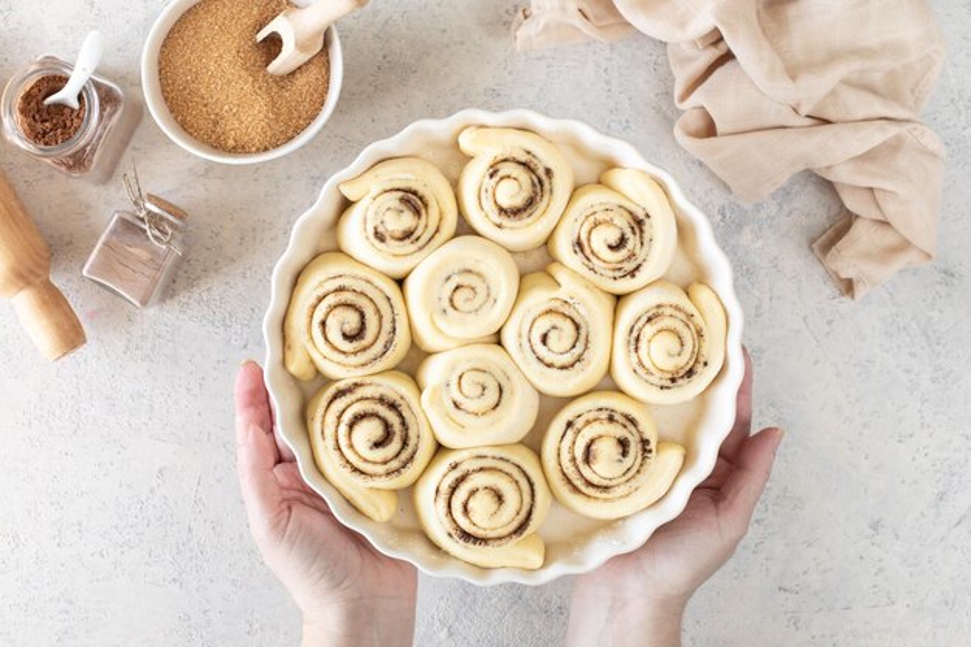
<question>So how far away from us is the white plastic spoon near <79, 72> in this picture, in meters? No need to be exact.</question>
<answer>0.92 m.</answer>
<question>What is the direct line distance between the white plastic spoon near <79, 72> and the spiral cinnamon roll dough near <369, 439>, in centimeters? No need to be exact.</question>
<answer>30 cm.</answer>
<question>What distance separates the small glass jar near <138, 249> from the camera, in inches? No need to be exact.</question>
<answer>38 in.</answer>
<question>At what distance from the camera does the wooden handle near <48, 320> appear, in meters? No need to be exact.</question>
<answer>0.96 m.</answer>
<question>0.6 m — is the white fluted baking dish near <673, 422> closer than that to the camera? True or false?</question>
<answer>False.</answer>
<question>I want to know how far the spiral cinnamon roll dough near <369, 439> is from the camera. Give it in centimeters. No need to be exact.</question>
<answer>84 cm.</answer>
